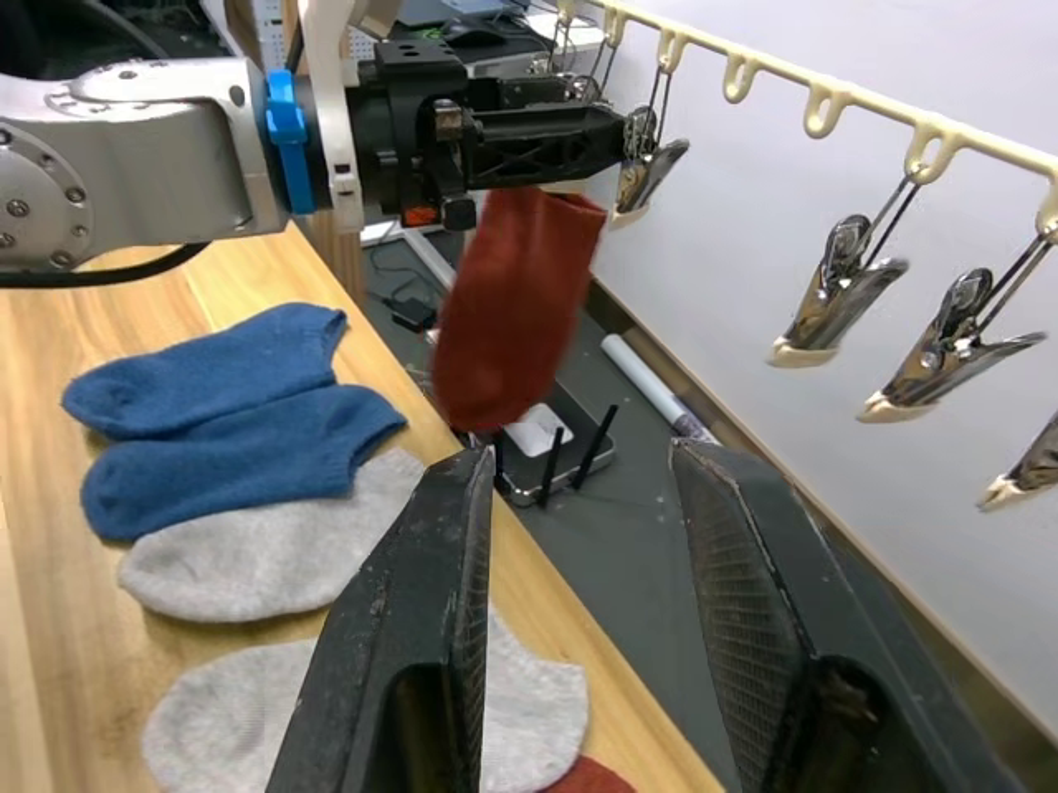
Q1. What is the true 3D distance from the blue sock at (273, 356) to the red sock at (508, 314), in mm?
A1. about 193 millimeters

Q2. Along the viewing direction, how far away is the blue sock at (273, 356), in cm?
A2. about 45.4 centimeters

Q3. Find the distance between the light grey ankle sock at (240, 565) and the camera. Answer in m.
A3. about 0.333 meters

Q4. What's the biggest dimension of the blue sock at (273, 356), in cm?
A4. about 17.8 centimeters

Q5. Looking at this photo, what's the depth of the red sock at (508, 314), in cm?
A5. about 36.2 centimeters

